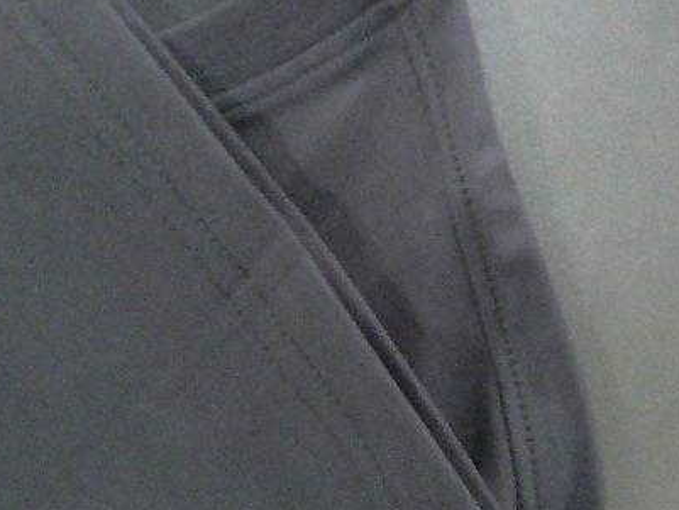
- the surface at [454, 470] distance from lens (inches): 6
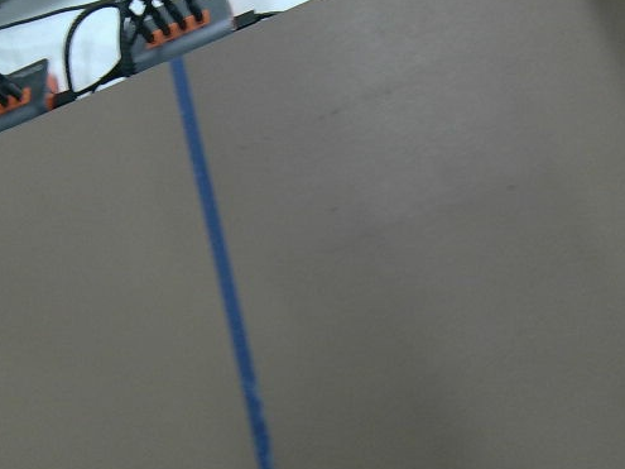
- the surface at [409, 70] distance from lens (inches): 14
